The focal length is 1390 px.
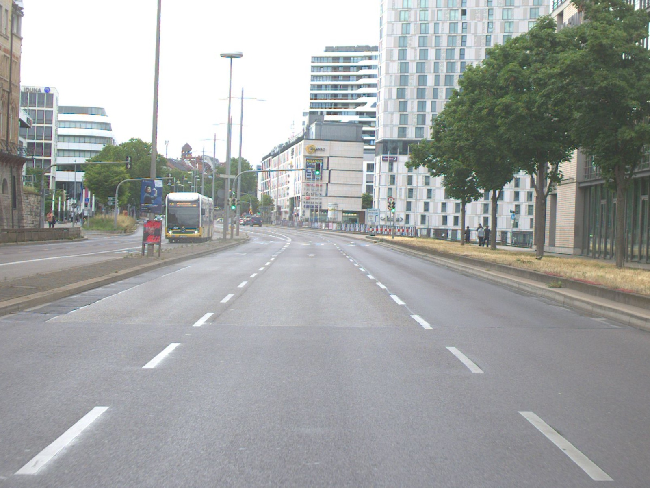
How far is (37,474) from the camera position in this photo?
8302 millimetres

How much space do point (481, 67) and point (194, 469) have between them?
51.5m

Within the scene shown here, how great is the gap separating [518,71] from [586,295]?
3003cm

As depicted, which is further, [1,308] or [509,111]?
[509,111]

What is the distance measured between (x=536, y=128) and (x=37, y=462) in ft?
160

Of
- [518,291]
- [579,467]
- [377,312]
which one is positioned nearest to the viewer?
[579,467]

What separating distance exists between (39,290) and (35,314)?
4.06m

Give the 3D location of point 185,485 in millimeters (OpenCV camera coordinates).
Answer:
(-812, 1395, 8099)

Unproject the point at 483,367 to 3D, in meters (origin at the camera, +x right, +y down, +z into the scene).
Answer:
(1.69, 1.31, 14.86)

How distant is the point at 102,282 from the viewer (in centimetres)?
3046

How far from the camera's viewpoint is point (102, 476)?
8.25 meters

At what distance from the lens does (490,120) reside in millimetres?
58533

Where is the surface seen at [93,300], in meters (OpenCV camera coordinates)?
(-4.33, 1.05, 25.99)

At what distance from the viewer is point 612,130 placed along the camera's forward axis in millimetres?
42511

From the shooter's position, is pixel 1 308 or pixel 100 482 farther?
pixel 1 308

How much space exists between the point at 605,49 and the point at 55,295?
2133cm

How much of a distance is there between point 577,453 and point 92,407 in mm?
4156

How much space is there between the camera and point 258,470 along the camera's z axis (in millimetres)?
8623

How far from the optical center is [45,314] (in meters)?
21.9

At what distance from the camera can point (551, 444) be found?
9720 mm

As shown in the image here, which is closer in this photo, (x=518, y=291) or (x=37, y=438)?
(x=37, y=438)

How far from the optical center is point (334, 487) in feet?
26.4

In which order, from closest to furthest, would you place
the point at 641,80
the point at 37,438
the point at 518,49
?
1. the point at 37,438
2. the point at 641,80
3. the point at 518,49
